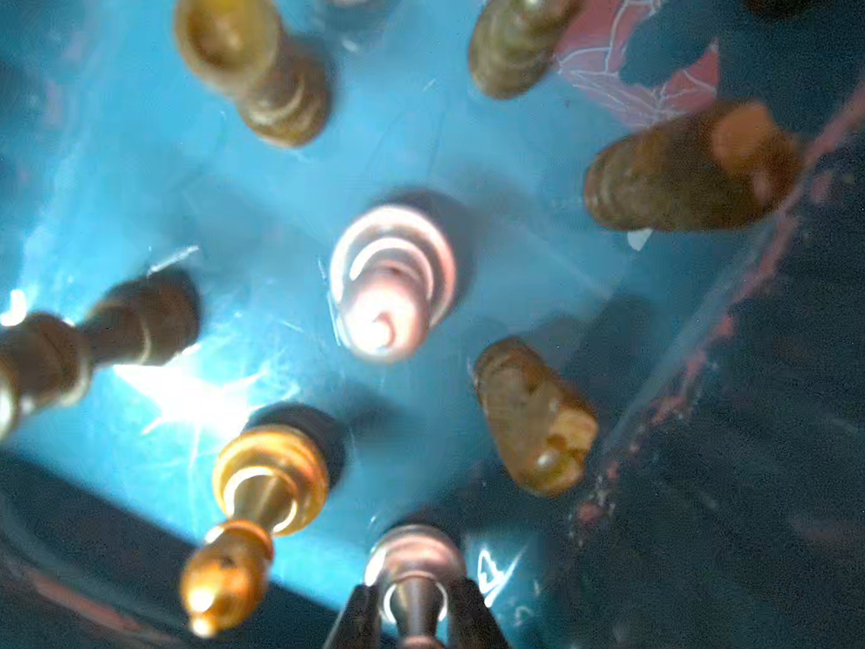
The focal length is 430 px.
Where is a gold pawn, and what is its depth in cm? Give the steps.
Pixel: (237, 48)
Edges: (214, 89), (287, 35)
Span in pixels = √((287 - 214)² + (89 - 35)²) = 91 px
True span ≈ 1.2 cm
Distance from the camera = focal length × true span / span in pixels = 430 × 1.2 / 91 = 5.7 cm
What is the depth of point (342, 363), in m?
0.099
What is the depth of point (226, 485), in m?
0.089
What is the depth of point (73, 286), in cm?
9.2
